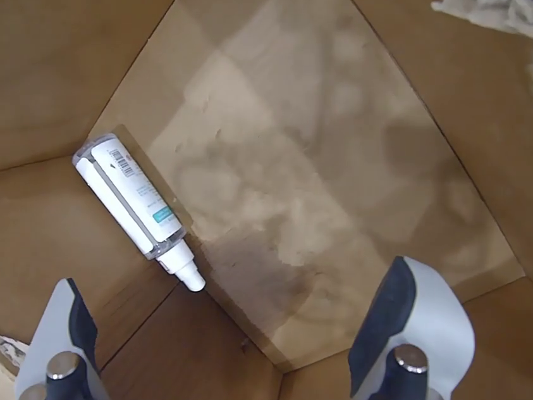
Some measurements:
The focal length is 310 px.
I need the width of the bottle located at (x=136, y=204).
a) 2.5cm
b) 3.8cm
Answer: b
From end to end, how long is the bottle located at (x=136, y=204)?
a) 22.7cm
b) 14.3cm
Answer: b
